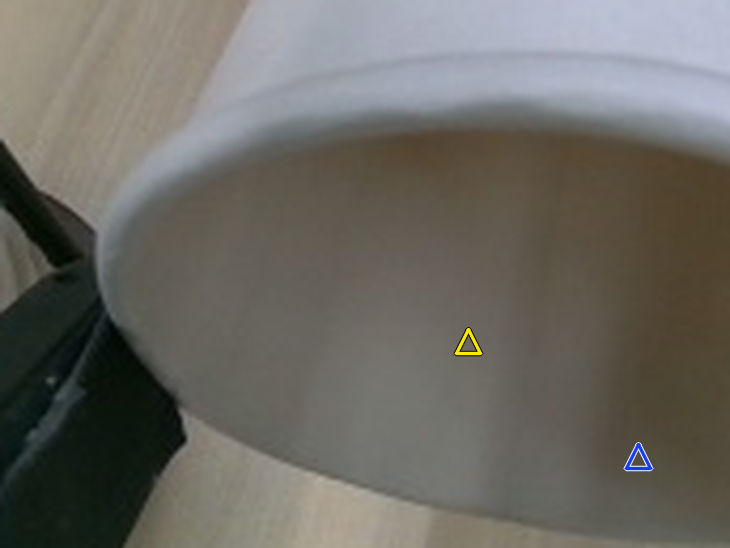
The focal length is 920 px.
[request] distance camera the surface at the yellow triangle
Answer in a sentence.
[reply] I'd say 10.6 cm.
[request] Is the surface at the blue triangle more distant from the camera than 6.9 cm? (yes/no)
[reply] Yes.
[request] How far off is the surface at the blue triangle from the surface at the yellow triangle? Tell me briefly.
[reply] About 2.3 cm.
